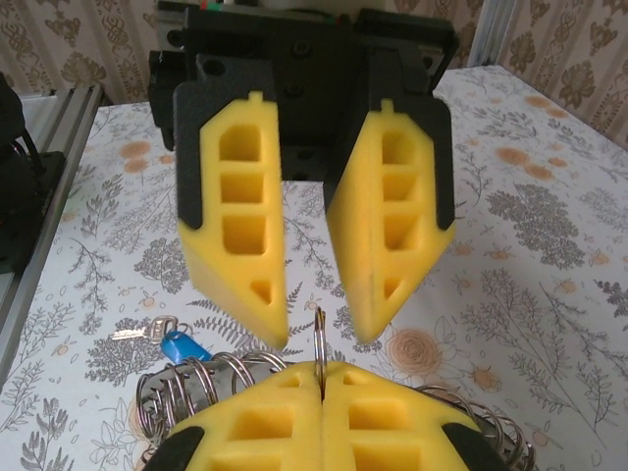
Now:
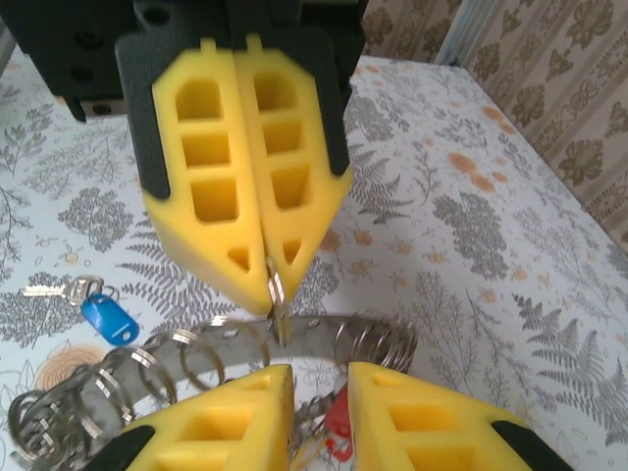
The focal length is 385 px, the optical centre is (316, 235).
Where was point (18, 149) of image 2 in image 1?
[97, 216]
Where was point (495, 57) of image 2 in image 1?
[529, 46]
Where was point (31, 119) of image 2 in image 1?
[106, 189]
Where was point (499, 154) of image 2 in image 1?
[553, 140]
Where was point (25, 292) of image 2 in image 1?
[113, 337]
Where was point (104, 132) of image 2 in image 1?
[165, 189]
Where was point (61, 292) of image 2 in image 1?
[142, 334]
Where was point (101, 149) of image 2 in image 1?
[164, 204]
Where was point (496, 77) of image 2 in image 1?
[534, 65]
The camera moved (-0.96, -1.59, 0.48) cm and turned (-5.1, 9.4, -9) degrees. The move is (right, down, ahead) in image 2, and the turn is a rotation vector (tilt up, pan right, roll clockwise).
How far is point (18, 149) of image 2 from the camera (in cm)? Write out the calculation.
Match in image 1: (97, 216)
Lens distortion: small
Without the rotation = (97, 216) rotated by (5.1, -9.4, 9) degrees = (10, 133)
Parallax in y = 133 - 149 = -16 px
Pixels from centre = 133 - 235 = -102 px
Depth = (focal length × move down - pixels from centre × move ahead) / parallax = (385 × (-1.59) - (-102) × 0.48) / (-16) = (-612.15 - (-48.96)) / (-16) = -563.19 / (-16) = 35.2 cm
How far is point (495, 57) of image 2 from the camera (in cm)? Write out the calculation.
Match in image 1: (529, 46)
Lens distortion: small
Without the rotation = (529, 46) rotated by (5.1, -9.4, 9) degrees = (488, 49)
Parallax in y = 49 - 57 = -8 px, too small to triangulate
Depth ≈ 70.3 cm
